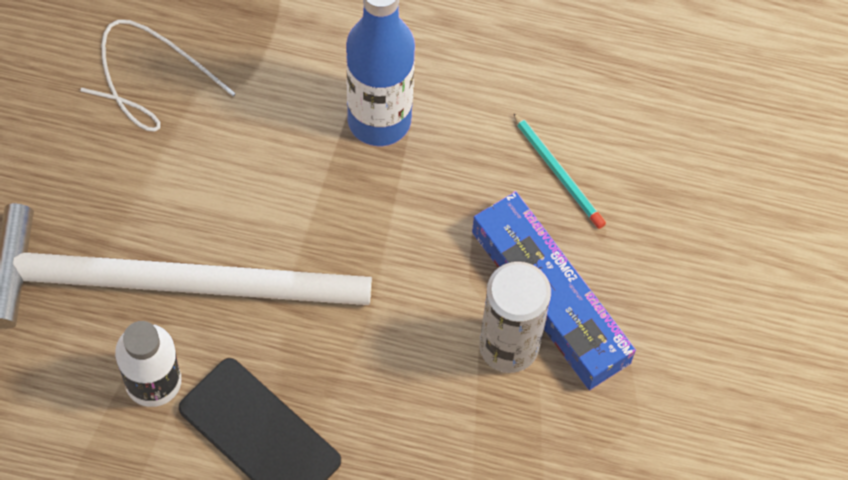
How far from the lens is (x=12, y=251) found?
1.81 m

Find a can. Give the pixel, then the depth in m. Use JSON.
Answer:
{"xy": [514, 317], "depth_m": 1.680}

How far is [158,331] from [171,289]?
0.10 m

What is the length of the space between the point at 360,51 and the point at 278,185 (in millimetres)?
181

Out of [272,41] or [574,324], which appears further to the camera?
[272,41]

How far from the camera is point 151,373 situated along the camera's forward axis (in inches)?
67.39

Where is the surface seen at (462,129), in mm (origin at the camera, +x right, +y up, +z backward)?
(36, 103, -1896)

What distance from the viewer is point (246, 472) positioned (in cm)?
175.0

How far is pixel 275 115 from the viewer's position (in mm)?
1897

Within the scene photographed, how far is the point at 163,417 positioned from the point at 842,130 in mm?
683

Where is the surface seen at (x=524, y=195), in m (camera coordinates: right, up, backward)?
(0.092, 0.041, -1.871)

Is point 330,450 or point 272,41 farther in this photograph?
point 272,41

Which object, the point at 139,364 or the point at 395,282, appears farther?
the point at 395,282

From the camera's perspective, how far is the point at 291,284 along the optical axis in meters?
1.80

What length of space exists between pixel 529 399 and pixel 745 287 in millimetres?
225

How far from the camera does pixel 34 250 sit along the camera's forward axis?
72.30 inches

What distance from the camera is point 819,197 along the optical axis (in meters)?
1.88

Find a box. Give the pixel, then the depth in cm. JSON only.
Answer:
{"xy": [570, 297], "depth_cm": 179.2}

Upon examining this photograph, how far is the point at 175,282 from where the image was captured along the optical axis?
5.917ft
